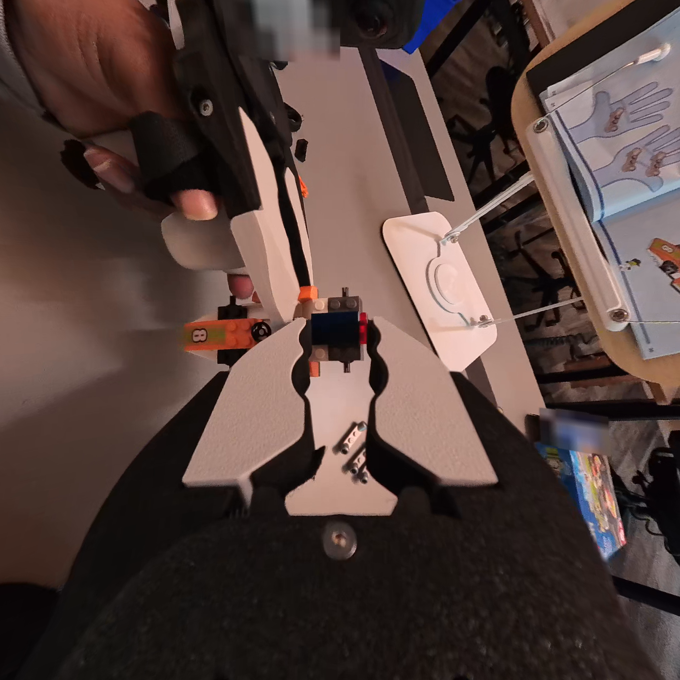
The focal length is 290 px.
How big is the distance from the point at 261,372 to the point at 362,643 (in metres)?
0.069

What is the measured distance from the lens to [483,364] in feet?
1.402

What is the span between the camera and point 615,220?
25.6cm

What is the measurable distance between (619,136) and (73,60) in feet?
1.234

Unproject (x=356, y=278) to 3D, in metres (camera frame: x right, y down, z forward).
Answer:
(0.019, -0.071, 0.329)

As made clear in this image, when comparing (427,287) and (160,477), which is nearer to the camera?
(160,477)

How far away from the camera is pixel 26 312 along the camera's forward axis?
17.2 centimetres

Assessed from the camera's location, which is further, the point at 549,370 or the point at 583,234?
the point at 549,370

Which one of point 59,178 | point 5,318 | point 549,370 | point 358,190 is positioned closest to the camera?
point 5,318

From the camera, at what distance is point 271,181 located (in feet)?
0.437

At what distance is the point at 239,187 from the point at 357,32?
0.336ft

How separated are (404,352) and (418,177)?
1.493ft

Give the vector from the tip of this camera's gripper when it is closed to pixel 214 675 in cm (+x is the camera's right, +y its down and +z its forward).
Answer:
(-1.6, 5.1, -10.8)

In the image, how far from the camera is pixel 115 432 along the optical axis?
18.0 centimetres

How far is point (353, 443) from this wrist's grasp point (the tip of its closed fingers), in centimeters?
16.1

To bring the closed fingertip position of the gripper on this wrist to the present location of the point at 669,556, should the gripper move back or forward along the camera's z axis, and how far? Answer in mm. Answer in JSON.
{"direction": "forward", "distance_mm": 2386}

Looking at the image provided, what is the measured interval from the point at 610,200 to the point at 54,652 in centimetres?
38.2

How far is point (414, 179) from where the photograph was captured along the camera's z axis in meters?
0.449

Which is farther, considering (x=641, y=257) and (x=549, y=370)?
(x=549, y=370)

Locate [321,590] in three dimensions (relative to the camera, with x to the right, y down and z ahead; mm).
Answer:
(-3, 38, 44)

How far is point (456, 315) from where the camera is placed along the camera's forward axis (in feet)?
1.357

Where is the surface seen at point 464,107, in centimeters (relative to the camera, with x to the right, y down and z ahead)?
(109.5, -204.3, 250.3)

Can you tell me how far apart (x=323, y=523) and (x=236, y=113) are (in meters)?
0.139

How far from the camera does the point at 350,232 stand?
0.342 m

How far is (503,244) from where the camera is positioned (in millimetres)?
2252

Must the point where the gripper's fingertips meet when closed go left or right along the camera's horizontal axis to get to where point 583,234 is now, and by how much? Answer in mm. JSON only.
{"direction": "right", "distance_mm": 222}

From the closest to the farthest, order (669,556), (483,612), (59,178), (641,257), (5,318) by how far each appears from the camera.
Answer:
(483,612) < (5,318) < (59,178) < (641,257) < (669,556)
